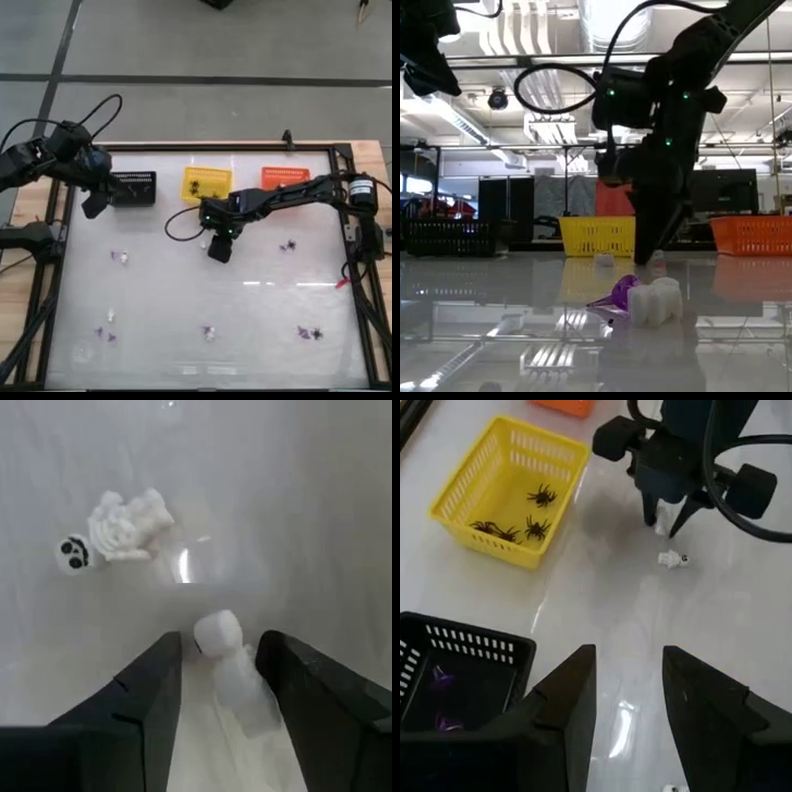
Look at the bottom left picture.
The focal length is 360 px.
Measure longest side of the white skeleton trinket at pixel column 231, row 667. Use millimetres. 36
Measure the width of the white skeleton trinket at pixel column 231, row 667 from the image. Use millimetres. 12
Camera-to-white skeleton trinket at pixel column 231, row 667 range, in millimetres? 100
